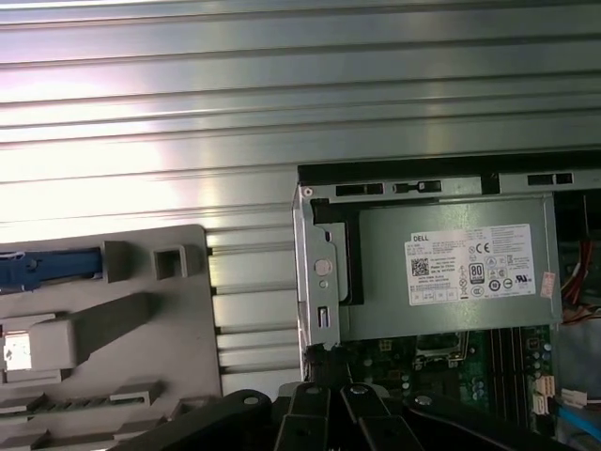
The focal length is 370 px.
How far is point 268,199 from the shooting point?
37.3cm

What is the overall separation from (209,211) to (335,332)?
215 mm

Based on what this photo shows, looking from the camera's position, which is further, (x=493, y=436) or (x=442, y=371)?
(x=442, y=371)

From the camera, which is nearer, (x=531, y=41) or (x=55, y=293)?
(x=55, y=293)

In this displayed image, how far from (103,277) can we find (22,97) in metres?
0.209

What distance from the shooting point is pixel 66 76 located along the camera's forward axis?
1.211 feet

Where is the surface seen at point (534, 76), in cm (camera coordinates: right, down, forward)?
(24.6, -16.1, 38.6)

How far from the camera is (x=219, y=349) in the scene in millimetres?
368

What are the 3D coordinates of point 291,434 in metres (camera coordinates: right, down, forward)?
(-0.002, 0.048, 0.087)

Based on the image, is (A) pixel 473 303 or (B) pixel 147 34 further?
(B) pixel 147 34

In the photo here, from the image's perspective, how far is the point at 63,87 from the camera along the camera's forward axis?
36.9 centimetres

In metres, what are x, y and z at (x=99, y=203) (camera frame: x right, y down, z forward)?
(-0.200, -0.027, 0.367)

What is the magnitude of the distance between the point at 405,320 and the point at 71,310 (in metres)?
0.316

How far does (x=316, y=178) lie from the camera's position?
0.206 meters

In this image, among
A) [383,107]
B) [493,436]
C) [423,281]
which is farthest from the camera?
[383,107]

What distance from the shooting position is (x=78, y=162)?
367mm

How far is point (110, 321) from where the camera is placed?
0.282 m

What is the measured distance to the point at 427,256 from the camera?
8.57 inches

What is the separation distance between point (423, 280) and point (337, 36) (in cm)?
28.2

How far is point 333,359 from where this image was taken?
0.154m

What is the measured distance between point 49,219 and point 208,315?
185 mm

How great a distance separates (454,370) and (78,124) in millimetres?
443

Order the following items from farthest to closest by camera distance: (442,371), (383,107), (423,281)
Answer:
(383,107) → (442,371) → (423,281)
